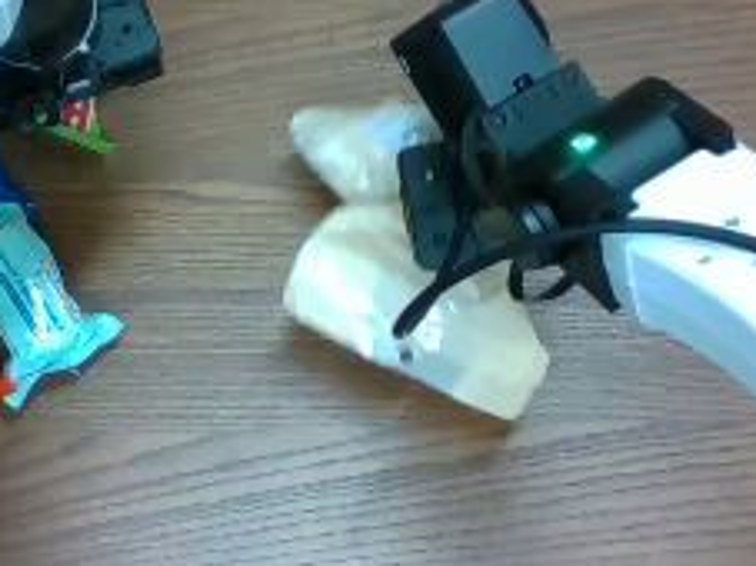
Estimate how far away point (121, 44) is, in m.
0.74
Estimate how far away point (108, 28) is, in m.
0.75
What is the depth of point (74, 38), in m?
0.71
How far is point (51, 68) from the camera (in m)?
0.73
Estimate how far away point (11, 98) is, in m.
0.74
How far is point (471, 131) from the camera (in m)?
0.67
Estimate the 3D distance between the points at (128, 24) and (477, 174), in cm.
18.5
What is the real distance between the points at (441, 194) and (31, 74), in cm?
21.2
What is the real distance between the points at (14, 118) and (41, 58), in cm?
6.4
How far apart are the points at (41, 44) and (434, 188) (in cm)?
21.0
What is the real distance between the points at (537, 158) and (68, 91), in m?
0.26
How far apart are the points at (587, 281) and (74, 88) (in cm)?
27.6
